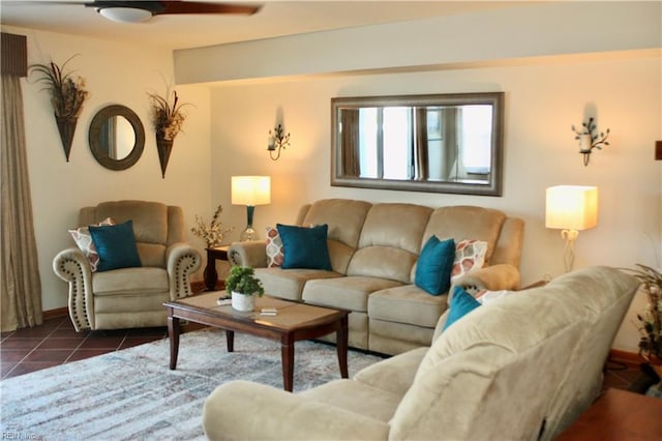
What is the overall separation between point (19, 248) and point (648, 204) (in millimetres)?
4832

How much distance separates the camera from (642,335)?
446cm

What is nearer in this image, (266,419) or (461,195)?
(266,419)

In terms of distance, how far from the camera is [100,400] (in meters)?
3.77

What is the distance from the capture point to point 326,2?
4.42m

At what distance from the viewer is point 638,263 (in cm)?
453

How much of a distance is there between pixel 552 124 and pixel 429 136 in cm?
101

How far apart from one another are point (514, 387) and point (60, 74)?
512 cm

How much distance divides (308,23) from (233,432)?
3.77 meters

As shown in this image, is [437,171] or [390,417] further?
[437,171]

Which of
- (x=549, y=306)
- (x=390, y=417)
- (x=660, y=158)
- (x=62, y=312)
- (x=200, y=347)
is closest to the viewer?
(x=549, y=306)

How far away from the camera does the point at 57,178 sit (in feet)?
19.0

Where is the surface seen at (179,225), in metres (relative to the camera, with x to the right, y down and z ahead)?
(-1.38, 0.04, 6.00)

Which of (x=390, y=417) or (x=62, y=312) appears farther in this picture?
(x=62, y=312)

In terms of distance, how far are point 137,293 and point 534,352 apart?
404 centimetres

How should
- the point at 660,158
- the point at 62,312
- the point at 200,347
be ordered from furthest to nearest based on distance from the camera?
the point at 62,312
the point at 200,347
the point at 660,158

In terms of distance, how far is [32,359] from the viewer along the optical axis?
4566 millimetres

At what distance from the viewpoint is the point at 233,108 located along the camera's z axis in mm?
6883

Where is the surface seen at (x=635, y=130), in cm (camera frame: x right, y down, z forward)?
(209, -61, 453)

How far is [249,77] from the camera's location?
6.20 m

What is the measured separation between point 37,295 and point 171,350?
6.10ft

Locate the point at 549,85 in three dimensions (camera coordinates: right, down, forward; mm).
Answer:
(1607, -992, 4855)

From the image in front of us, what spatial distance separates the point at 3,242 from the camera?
5.33 m
